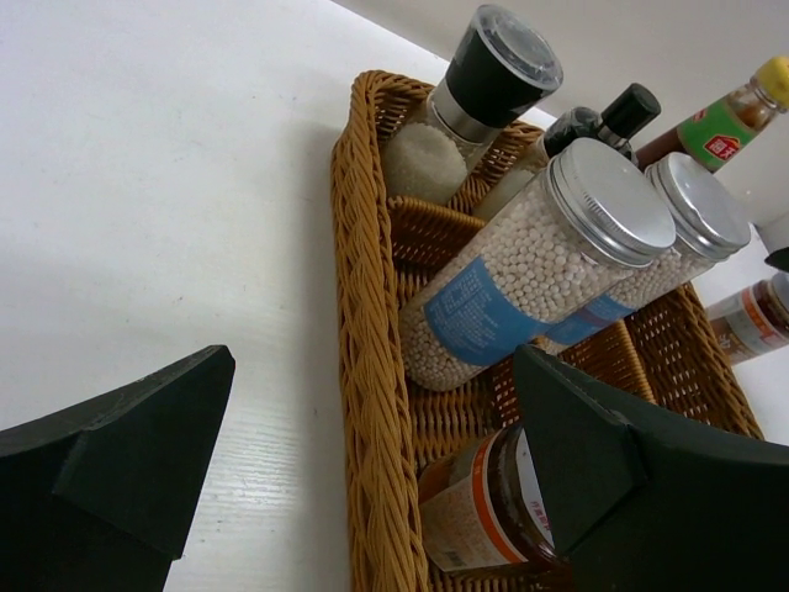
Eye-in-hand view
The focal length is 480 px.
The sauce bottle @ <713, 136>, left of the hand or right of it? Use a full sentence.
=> The lateral correction needed for the sauce bottle @ <713, 136> is to the right.
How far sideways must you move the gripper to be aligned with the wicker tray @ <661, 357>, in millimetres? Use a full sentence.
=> To line the gripper up with the wicker tray @ <661, 357>, it needs to move 228mm right.
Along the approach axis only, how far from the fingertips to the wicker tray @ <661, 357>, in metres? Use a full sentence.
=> For the fingertips to be even with the wicker tray @ <661, 357>, the arm must advance 0.129m.
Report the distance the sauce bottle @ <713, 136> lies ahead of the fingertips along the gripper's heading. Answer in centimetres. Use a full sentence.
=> Projected onto the approach axis, the distance from the fingertips to the sauce bottle @ <713, 136> comes to 20.1cm.
